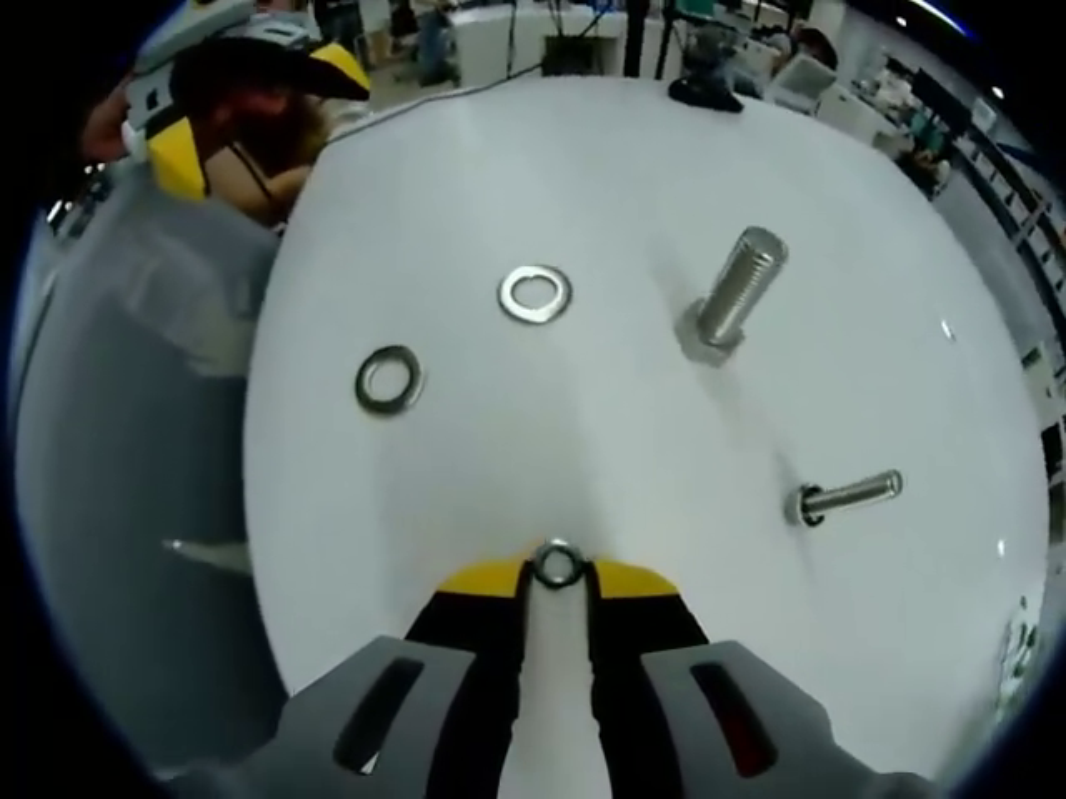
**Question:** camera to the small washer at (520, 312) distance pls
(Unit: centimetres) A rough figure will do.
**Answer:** 16 cm.

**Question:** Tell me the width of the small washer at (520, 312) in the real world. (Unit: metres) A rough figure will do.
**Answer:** 0.04 m.

